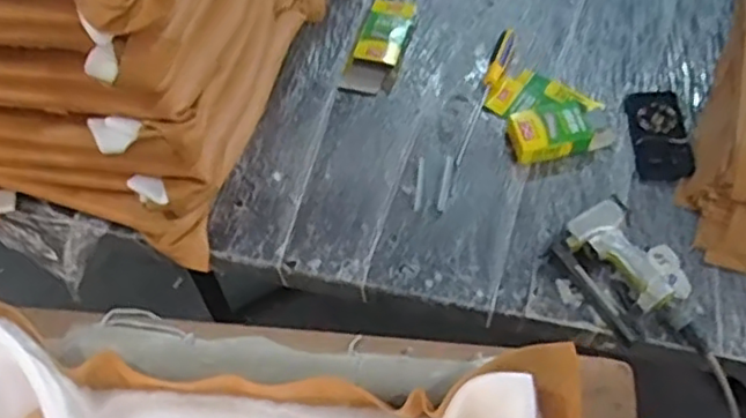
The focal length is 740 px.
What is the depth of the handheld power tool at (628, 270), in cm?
102.6
